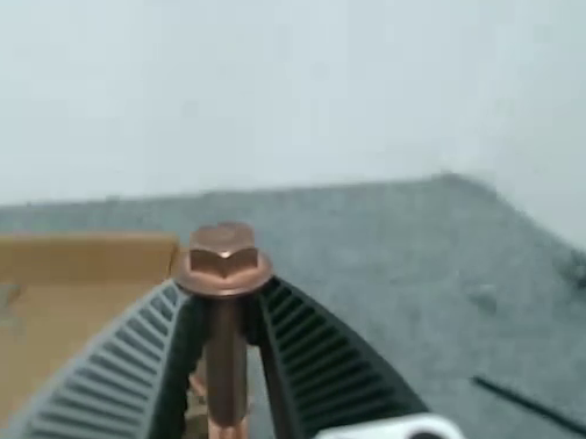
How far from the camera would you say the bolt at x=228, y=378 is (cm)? 12.8 cm
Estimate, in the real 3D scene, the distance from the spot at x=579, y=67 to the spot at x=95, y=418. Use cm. 69.7 cm
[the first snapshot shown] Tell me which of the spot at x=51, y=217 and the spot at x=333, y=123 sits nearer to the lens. the spot at x=51, y=217
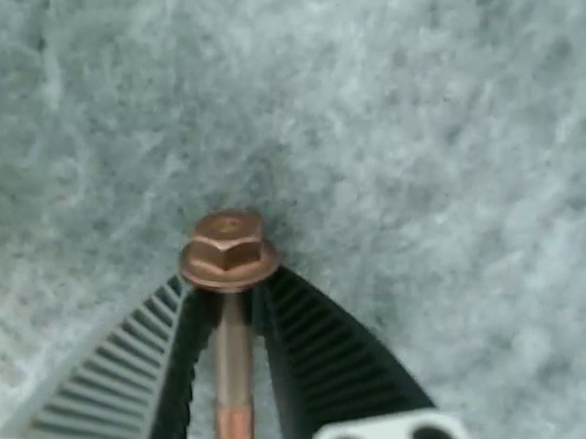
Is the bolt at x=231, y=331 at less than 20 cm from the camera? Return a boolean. true
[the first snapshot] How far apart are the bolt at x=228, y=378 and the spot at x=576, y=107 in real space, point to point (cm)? 65.2 cm
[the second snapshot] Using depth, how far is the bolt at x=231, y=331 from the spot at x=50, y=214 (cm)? 4.9 cm
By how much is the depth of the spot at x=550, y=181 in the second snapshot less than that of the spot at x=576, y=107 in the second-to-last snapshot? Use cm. 53.6 cm
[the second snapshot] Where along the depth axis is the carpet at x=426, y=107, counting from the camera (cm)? 10.6 cm
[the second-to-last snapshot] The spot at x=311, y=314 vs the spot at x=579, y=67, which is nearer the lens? the spot at x=311, y=314
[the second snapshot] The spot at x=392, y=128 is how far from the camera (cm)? 10.8 cm
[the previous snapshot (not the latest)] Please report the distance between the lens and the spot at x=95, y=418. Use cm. 8.0 cm
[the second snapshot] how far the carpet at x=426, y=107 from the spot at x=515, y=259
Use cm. 4.0 cm
